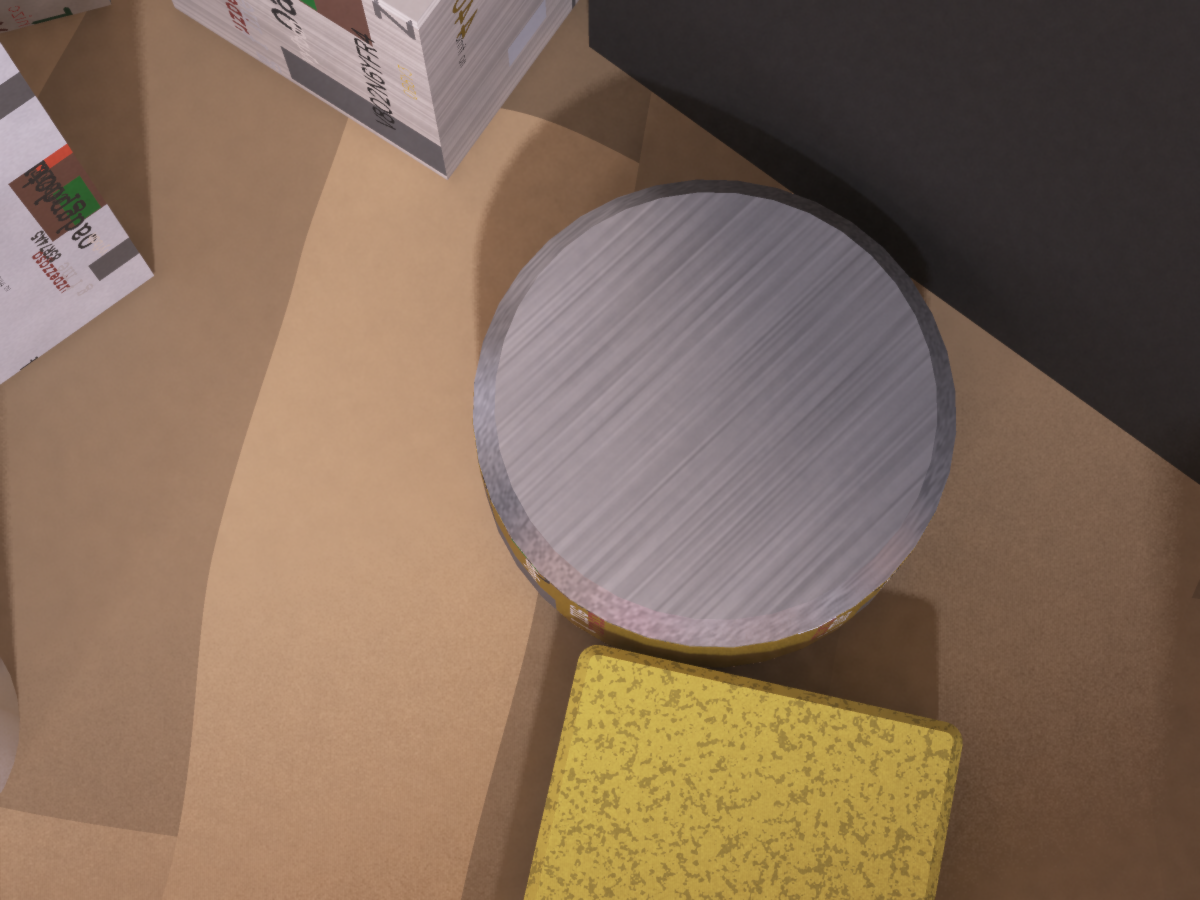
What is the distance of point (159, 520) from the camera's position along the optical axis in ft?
1.246

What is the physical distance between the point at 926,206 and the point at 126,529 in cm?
16.0

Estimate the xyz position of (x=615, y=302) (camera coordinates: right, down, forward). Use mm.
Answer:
(3, -26, 354)

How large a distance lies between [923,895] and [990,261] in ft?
0.367

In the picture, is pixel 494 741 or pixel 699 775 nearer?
pixel 699 775

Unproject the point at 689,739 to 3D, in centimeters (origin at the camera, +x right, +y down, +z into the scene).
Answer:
(1.5, 4.9, 34.4)

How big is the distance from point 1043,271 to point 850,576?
0.207ft

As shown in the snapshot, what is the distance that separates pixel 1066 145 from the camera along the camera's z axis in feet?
1.004

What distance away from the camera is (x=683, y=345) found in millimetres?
352

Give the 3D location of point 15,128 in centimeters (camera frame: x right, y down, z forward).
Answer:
(-9.1, -5.0, 31.2)

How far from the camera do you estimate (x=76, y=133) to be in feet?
1.307

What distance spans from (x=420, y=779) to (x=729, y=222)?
116mm

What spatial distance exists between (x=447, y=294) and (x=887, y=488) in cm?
9.8

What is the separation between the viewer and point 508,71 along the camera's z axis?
0.390m

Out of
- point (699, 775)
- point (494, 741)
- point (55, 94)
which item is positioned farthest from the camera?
point (55, 94)

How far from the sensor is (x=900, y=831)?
34.0cm

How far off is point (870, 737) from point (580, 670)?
5.1 cm

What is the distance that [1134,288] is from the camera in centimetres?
33.1

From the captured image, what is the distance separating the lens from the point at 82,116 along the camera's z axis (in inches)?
15.72

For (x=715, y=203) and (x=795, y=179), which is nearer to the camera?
(x=715, y=203)

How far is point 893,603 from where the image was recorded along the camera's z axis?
0.376 metres

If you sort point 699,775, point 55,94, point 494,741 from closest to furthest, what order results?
point 699,775, point 494,741, point 55,94
